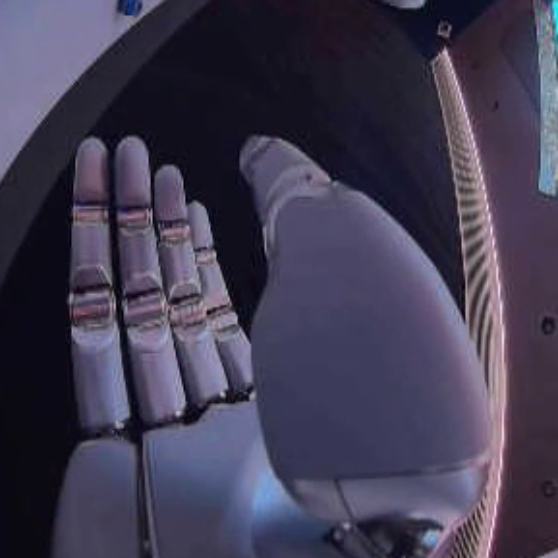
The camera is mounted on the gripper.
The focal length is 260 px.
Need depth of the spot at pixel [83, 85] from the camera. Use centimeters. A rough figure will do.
21 cm.
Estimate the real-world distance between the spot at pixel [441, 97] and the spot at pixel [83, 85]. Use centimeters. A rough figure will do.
268 cm.
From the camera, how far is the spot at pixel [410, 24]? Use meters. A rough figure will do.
1.97 m.
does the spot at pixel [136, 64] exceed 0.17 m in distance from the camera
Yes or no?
Yes.
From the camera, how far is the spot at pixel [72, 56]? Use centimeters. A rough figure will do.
15 cm.
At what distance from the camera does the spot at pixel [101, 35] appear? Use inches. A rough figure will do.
7 in.
